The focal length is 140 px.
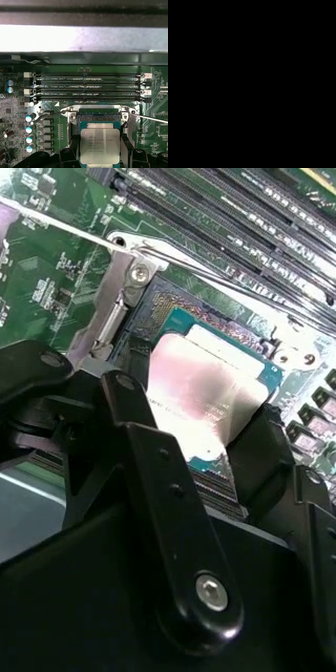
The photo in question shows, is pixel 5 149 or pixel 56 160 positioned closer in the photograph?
pixel 56 160

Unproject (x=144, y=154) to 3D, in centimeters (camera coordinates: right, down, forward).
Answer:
(4.8, 5.5, 10.5)

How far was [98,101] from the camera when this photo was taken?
0.608ft

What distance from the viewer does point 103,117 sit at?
0.177 metres

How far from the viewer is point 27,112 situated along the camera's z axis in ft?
0.625

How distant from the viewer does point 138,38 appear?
0.035 m

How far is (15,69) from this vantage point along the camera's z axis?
18.8 centimetres

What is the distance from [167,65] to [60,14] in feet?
0.614

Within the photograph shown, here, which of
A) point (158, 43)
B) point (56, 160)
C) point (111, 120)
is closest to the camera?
point (158, 43)

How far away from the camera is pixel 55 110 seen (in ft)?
0.620

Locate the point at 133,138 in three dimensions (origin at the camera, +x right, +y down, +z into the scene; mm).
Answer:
(69, 76, 188)

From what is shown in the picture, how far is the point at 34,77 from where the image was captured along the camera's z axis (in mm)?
178

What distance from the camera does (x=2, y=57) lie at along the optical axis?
0.438ft

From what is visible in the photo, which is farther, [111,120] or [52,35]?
[111,120]

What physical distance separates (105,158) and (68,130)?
0.062m

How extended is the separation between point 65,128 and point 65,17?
17.3cm

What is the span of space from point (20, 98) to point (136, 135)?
167 millimetres

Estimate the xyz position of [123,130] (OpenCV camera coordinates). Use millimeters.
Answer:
(53, 62, 182)

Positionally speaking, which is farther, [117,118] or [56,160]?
[117,118]

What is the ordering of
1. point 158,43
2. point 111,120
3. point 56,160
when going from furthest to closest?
point 111,120, point 56,160, point 158,43

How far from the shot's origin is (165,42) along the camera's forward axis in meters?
0.036

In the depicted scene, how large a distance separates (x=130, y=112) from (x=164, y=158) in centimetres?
8.6

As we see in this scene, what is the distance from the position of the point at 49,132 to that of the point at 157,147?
5.97 inches
